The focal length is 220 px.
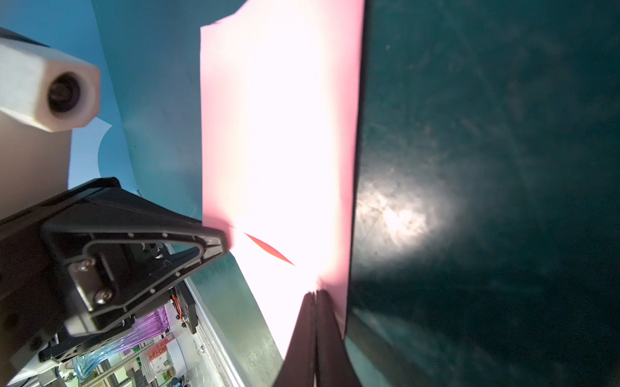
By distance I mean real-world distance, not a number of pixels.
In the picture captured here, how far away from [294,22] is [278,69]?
0.051 ft

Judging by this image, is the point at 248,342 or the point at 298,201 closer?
the point at 298,201

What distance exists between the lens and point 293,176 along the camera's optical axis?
9.0 cm

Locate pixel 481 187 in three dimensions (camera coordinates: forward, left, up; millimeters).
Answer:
(47, -37, 1)

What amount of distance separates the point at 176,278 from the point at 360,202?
0.127 m

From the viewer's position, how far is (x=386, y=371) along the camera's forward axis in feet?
0.270

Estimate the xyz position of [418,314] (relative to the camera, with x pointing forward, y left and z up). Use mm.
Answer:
(67, -32, -33)

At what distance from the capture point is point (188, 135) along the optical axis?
0.551 feet

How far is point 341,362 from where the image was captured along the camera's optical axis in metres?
0.063

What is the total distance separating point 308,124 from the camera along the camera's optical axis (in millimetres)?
77

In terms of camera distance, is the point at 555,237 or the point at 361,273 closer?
the point at 555,237

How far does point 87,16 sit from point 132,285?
0.563 m

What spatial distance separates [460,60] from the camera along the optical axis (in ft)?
0.142

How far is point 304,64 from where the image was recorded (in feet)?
0.231

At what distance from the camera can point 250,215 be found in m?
0.124

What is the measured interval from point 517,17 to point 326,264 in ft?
0.266

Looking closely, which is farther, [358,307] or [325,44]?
[358,307]

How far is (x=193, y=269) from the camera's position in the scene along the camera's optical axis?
139mm

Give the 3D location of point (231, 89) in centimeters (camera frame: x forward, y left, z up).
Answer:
(10.6, 3.9, 4.8)

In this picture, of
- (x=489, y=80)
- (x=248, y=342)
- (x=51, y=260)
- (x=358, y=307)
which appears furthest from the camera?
(x=248, y=342)

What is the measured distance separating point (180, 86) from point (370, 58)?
0.500ft

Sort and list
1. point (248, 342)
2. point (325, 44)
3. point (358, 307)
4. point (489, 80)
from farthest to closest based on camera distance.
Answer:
point (248, 342) → point (358, 307) → point (325, 44) → point (489, 80)

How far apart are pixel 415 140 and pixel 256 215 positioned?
0.089 meters
